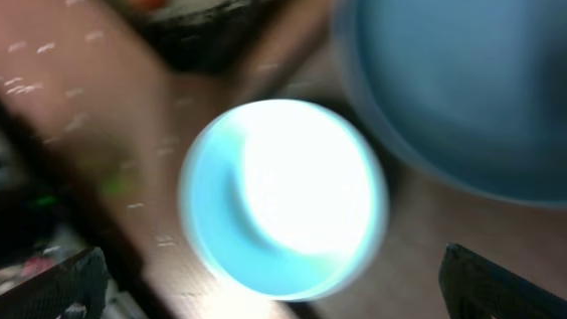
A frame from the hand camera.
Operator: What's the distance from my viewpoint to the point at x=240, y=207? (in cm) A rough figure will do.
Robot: I'd estimate 25 centimetres.
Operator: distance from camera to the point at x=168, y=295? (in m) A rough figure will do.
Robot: 0.27 metres from the camera.
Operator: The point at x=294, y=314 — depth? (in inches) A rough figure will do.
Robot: Estimated at 10 inches.
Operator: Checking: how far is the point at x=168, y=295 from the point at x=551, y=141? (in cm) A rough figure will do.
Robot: About 30 centimetres, straight-line.
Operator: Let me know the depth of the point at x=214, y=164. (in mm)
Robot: It's about 231 millimetres away.
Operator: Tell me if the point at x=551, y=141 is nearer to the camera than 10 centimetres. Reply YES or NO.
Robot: NO.
